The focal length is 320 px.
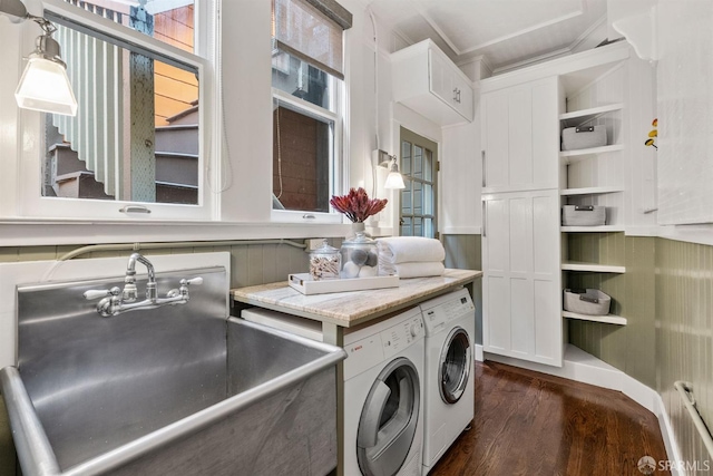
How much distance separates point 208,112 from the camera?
1.51 m

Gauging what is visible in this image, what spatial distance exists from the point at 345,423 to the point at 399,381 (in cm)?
43

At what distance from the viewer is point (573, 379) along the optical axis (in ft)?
8.43

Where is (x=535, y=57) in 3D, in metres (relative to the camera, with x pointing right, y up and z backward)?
(1.70, 1.71, -3.06)

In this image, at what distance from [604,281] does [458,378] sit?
1687 mm

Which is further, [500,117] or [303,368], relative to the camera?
[500,117]

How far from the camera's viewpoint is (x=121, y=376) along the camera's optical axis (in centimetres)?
115

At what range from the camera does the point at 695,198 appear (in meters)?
0.90

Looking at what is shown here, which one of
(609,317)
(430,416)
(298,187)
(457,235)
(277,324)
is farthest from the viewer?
(457,235)

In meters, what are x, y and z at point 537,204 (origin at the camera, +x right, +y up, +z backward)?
(1.50, 0.28, -2.67)

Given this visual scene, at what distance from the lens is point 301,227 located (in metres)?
1.87

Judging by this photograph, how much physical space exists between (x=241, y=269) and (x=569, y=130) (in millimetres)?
2655

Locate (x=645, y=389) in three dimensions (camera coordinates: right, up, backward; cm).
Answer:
(200, -105, -222)

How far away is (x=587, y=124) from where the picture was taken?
274 cm

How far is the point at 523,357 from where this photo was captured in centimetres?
273

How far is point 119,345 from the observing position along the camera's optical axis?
45.5 inches

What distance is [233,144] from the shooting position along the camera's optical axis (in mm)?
1555

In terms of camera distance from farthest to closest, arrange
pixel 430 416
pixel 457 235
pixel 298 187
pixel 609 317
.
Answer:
pixel 457 235 → pixel 609 317 → pixel 298 187 → pixel 430 416

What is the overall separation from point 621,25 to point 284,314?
6.84ft

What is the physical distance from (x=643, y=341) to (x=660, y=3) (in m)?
2.17

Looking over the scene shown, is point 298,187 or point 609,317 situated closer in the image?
point 298,187

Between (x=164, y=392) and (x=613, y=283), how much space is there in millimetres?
3071

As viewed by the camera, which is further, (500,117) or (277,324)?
(500,117)
